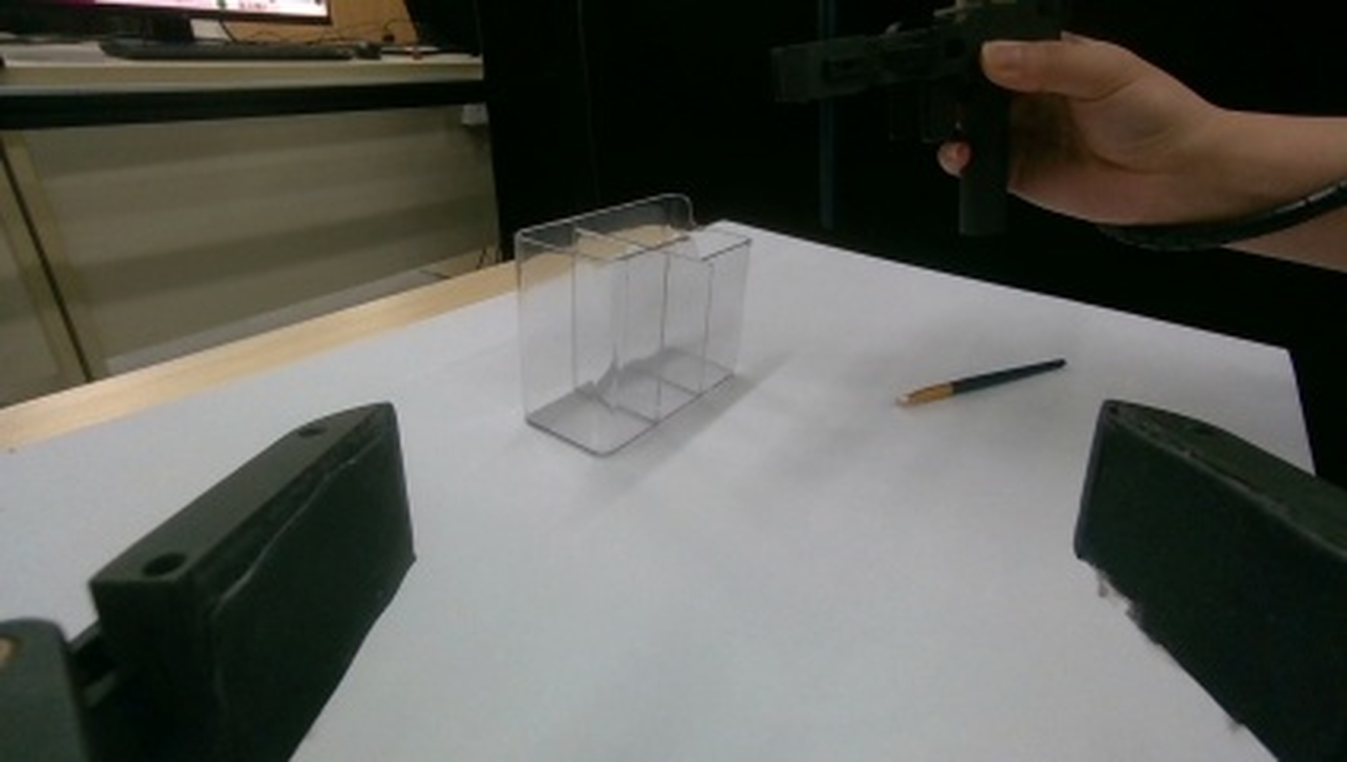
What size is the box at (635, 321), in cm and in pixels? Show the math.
Physical span ~ 12.8 cm
Edges: (629, 203), (641, 431)
Span in pixels = sqrt((641 - 629)**2 + (431 - 203)**2) = 228 px
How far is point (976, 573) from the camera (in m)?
0.280
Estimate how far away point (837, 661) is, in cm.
23.7
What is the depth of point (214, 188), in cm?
136.4
